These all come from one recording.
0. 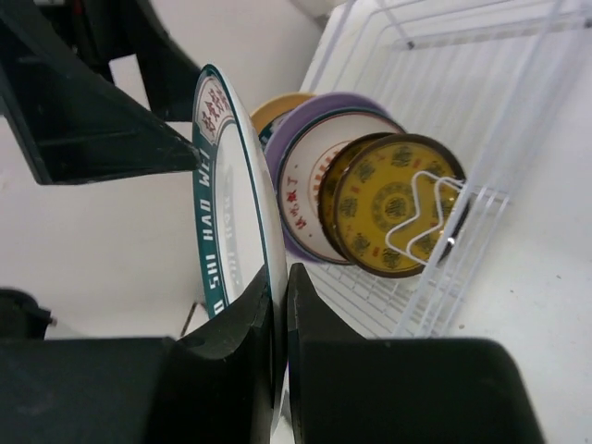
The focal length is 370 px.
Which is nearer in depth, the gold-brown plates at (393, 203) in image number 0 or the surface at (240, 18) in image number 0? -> The gold-brown plates at (393, 203) in image number 0
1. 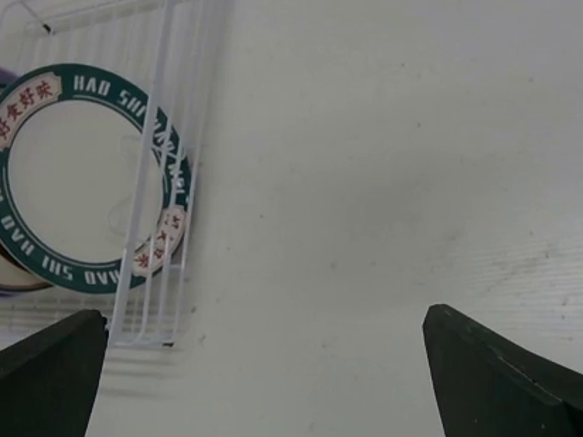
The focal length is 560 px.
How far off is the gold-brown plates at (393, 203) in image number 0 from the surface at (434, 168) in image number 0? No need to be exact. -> Around 5 cm
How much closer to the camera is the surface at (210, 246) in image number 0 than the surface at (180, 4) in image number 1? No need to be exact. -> 35 cm
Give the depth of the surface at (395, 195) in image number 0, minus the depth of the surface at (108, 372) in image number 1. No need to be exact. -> -11 cm
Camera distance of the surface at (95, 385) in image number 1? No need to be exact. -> Around 14 cm
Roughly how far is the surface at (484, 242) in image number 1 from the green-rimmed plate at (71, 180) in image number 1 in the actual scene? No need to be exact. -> Around 31 cm
